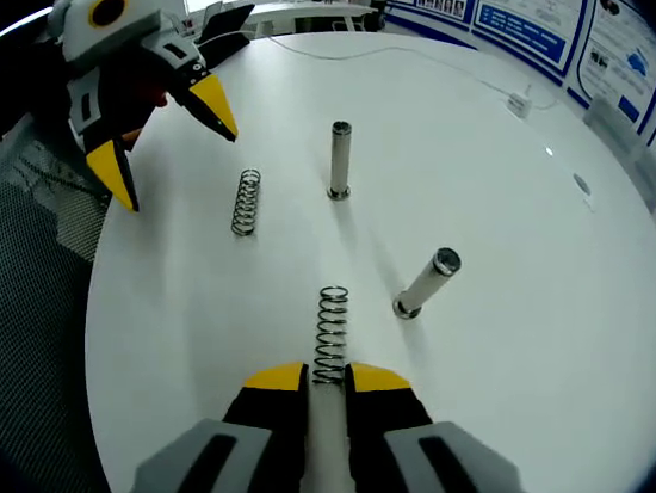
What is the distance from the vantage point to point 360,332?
13.0 centimetres

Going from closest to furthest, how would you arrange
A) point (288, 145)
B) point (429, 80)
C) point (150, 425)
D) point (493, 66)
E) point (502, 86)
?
point (150, 425)
point (288, 145)
point (429, 80)
point (502, 86)
point (493, 66)

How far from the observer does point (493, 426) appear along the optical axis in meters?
0.096

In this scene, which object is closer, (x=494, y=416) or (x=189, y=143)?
(x=494, y=416)

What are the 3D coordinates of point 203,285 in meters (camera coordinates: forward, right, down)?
(0.143, -0.078, 0.025)

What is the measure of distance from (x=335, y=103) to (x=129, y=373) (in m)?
0.320

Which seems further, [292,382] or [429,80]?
[429,80]

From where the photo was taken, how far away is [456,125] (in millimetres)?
246

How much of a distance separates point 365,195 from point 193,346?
0.154 meters

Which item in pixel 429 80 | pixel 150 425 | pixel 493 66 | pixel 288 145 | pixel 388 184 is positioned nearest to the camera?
pixel 150 425

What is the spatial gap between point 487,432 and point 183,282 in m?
0.211

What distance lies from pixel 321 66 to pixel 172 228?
13.61 inches

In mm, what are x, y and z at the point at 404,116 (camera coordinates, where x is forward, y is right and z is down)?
(248, 86, -146)

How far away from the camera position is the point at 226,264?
151mm

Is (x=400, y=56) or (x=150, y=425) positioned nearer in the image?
(x=150, y=425)

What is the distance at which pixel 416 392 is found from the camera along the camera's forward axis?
11.2 cm

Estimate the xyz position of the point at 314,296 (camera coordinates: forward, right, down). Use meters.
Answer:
(0.141, -0.008, 0.028)

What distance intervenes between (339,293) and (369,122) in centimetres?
18.5

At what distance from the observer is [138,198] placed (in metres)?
0.184

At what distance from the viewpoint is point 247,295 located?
0.141 meters

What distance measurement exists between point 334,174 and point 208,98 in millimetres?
96

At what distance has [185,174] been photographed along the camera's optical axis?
7.76 inches

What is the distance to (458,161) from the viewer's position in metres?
0.208
